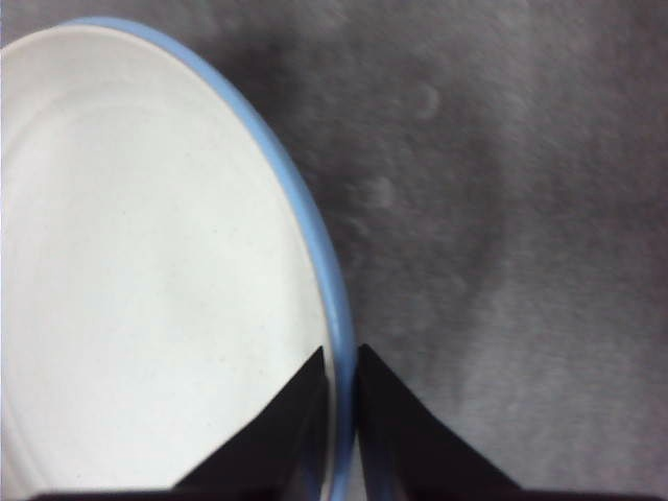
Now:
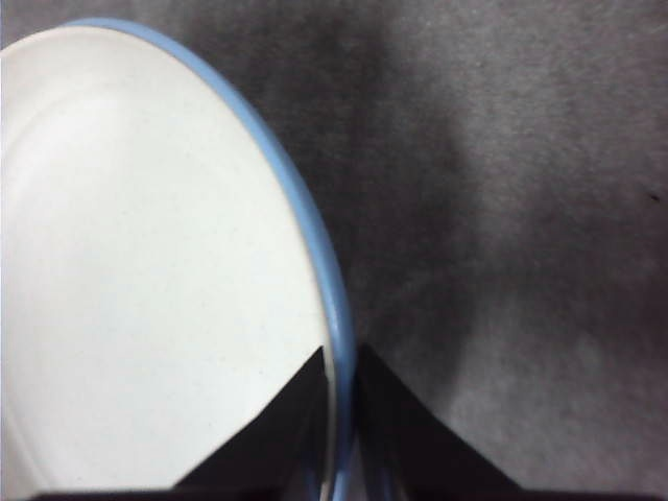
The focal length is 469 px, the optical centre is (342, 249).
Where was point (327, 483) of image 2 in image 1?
on the gripper
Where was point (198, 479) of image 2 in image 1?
on the gripper
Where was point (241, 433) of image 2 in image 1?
on the gripper
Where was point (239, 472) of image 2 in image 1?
on the gripper
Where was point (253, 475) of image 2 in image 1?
on the gripper
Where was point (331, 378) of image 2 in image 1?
on the gripper
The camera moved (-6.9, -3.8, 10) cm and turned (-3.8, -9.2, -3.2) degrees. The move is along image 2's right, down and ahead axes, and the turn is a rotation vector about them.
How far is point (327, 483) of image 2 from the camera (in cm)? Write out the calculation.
Same point in image 1: it moves with the camera, so can't triangulate
Estimated depth: about 10.0 cm
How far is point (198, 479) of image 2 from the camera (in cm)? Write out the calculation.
Same point in image 1: it moves with the camera, so can't triangulate
Estimated depth: about 6.9 cm
